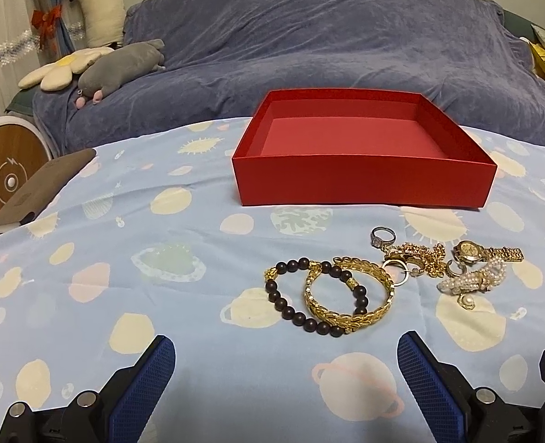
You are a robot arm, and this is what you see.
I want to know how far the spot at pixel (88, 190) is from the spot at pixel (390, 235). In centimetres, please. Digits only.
38.2
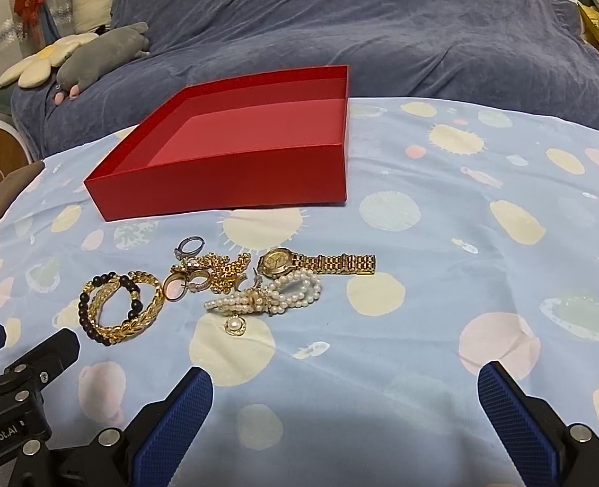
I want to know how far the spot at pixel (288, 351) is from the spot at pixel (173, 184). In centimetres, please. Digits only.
16.6
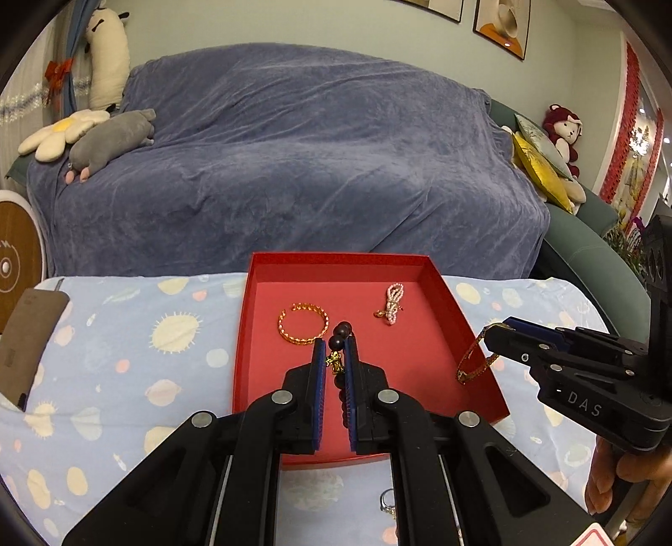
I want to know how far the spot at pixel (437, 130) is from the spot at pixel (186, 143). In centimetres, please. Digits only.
111.4
